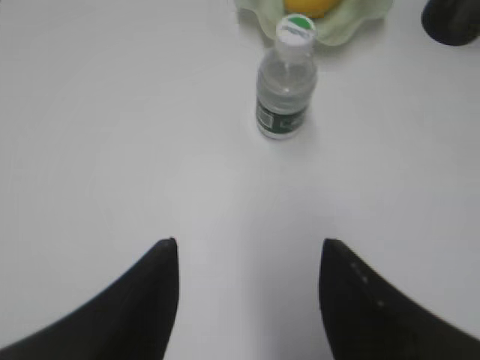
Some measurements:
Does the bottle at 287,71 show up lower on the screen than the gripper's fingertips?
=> No.
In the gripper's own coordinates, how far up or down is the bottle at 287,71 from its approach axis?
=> Up 3.7 cm.
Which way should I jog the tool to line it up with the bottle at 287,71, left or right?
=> Right.
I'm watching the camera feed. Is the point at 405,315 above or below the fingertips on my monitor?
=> Below.
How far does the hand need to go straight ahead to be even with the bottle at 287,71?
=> 23.9 cm.
